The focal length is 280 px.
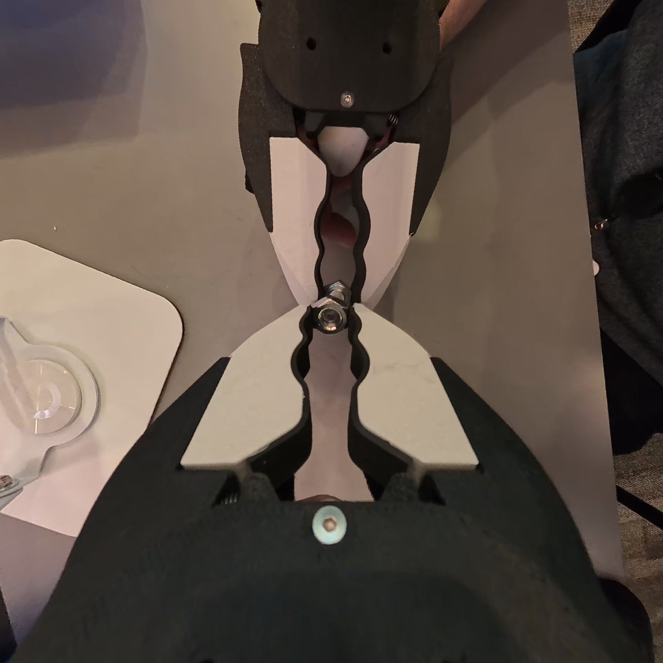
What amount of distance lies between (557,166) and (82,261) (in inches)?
16.15

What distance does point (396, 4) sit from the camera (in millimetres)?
107

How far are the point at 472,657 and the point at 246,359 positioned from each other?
7.9 centimetres

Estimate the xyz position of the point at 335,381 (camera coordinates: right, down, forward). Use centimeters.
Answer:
(0.4, 4.4, 24.8)

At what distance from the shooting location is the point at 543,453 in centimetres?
26.0

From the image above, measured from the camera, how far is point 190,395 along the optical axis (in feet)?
0.260

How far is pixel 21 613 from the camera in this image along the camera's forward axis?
9.90 inches

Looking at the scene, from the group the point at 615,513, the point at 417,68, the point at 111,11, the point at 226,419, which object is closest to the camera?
the point at 226,419

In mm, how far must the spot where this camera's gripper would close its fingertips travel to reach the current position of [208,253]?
150

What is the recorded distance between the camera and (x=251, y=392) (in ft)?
0.262

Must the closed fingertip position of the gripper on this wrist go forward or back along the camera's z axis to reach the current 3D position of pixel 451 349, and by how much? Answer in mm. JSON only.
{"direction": "forward", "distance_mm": 107}

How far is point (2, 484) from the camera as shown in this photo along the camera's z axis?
0.218 meters

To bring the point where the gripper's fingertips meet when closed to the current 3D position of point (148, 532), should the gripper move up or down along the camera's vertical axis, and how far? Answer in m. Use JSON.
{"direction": "down", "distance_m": 0.048}

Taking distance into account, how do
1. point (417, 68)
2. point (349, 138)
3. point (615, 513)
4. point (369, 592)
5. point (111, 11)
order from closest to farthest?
point (369, 592) → point (417, 68) → point (349, 138) → point (111, 11) → point (615, 513)

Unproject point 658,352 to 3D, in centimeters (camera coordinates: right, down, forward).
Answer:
(31.2, 2.0, 26.6)

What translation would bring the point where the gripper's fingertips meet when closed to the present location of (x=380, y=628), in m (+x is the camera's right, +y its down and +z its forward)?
(0.007, 0.052, -0.104)

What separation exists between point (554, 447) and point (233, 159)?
384 millimetres

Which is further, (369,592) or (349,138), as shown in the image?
(349,138)

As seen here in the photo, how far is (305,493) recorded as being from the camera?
254 mm

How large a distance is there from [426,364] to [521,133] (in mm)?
266

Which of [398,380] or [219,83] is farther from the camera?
[219,83]

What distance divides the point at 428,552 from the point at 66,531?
0.347 m

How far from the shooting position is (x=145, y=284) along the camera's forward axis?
23.5 centimetres

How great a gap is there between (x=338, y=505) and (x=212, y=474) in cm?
2.9

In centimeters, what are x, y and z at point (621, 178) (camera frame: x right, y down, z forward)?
(22.9, -12.1, 22.0)

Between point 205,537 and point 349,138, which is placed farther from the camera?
point 349,138

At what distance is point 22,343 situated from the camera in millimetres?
227
